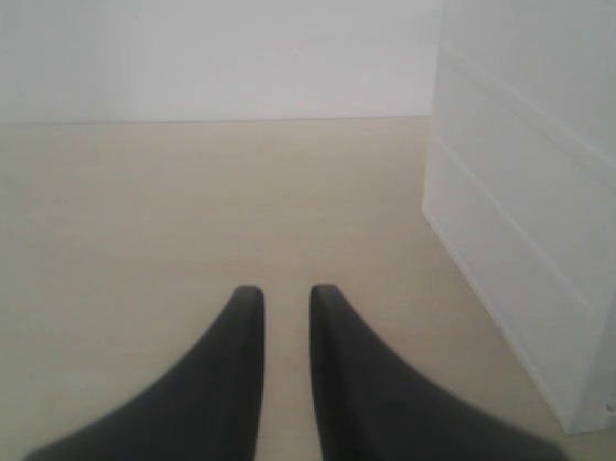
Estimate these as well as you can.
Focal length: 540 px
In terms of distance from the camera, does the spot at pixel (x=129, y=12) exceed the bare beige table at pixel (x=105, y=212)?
yes

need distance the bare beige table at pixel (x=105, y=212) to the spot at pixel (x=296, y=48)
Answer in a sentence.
The distance is about 237 mm.

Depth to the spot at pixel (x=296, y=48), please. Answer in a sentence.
The spot at pixel (x=296, y=48) sits about 503 mm away.

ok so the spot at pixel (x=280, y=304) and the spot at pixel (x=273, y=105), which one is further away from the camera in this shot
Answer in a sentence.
That would be the spot at pixel (x=273, y=105).

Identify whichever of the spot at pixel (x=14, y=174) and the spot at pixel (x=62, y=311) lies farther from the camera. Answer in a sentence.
The spot at pixel (x=14, y=174) is the farther one.

